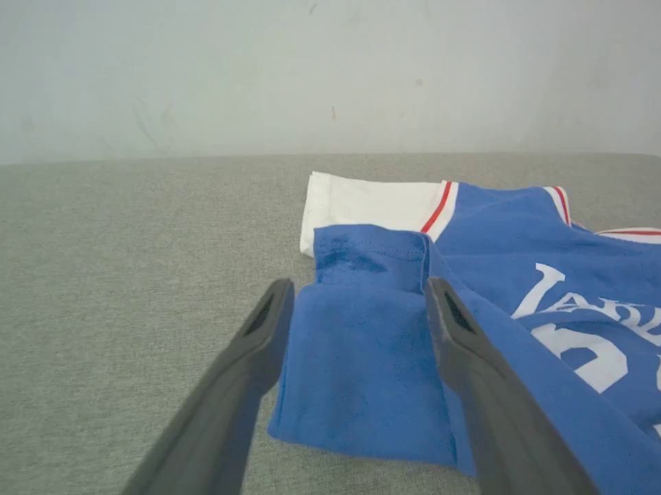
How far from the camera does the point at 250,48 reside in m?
0.446

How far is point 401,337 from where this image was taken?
165 mm

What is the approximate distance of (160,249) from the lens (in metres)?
0.258

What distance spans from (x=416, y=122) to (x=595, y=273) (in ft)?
1.273

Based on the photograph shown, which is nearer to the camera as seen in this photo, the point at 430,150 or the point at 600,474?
the point at 600,474

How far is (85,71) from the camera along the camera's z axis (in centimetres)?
45.0

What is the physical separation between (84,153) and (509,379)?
62.8cm

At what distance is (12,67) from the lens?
0.437 metres

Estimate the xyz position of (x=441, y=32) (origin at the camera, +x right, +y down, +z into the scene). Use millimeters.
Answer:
(151, -297, 446)

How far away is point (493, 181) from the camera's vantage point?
35.0cm

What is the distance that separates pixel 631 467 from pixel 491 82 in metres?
0.532

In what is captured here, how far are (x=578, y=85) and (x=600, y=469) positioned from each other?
0.618m

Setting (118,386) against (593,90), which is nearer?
(118,386)

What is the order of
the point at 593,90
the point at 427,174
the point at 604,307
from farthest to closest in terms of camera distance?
the point at 593,90, the point at 427,174, the point at 604,307

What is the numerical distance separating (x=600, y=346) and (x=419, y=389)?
113 mm

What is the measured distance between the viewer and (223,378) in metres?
0.072

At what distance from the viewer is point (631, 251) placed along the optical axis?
0.751 ft

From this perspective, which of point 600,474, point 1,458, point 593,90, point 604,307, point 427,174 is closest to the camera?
point 600,474

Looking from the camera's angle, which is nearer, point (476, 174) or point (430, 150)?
point (476, 174)

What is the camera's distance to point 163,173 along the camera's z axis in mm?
354

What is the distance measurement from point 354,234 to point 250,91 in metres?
0.362

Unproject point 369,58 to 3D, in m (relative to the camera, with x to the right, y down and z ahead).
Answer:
(0.053, -0.263, 0.464)

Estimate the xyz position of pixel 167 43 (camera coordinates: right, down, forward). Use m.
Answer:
(-0.201, -0.253, 0.434)
